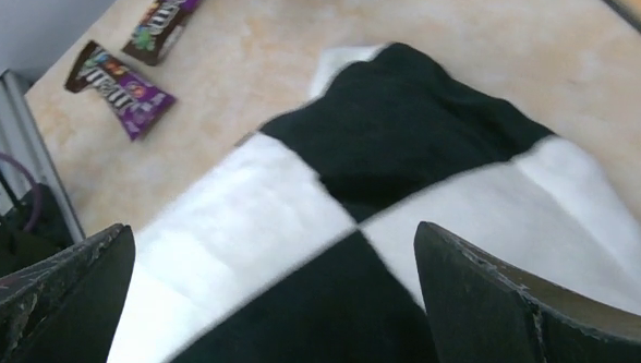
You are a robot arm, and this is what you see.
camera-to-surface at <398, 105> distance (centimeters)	26.7
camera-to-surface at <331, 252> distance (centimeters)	19.5
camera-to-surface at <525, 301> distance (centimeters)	8.8
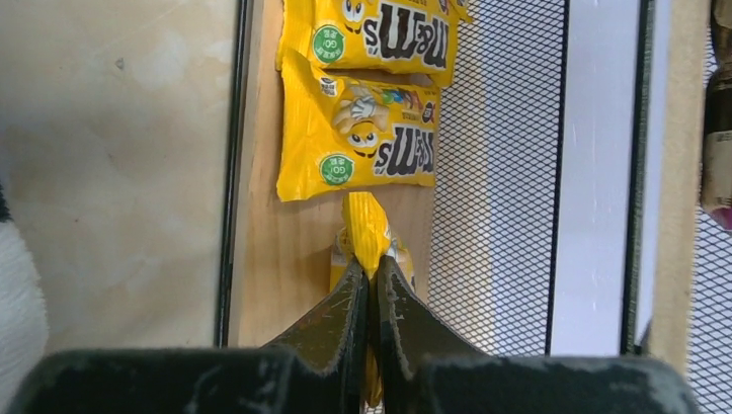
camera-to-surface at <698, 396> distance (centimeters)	36.4
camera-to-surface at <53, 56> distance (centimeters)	14.4
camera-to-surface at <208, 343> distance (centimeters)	19.1
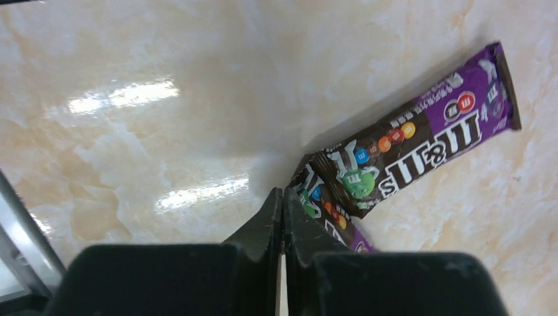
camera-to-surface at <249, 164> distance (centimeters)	17.0
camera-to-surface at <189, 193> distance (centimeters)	16.9
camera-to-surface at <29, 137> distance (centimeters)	13.8
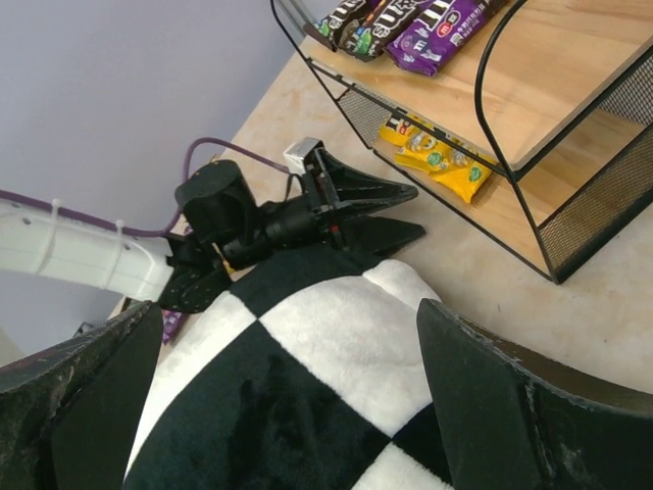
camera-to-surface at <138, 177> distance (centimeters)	78.1
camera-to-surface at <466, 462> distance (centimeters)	10.9
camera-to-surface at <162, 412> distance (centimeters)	31.9
